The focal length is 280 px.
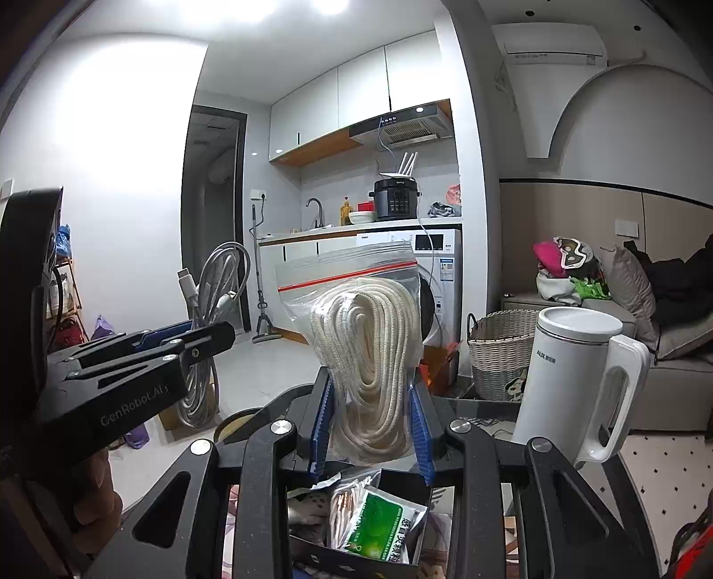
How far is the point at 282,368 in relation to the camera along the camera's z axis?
1785 mm

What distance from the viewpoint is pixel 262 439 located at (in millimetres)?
70

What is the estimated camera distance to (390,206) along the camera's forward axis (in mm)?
1505

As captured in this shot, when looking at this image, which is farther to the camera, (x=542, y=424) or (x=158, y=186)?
(x=158, y=186)

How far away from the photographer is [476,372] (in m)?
1.092

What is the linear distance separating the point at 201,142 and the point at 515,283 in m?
2.757

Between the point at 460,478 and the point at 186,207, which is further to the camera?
the point at 186,207

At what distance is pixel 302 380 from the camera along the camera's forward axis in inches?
63.34

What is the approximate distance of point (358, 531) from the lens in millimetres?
188

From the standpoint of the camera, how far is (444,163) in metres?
1.749

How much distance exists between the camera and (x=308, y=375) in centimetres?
167.6

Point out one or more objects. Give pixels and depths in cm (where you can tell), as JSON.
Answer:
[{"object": "white electric kettle", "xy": [575, 379], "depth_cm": 25.3}, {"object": "green sachet", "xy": [383, 521], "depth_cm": 20.2}, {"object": "black open-topped box", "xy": [334, 562]}]

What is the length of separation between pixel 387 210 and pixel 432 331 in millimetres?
734

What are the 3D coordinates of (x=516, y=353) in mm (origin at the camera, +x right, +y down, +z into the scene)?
(574, 176, 952)

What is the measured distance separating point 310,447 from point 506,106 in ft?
6.944

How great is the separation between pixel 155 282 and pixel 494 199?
1.937 metres

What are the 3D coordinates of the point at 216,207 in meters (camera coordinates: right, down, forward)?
(-1.352, -0.892, 2.031)
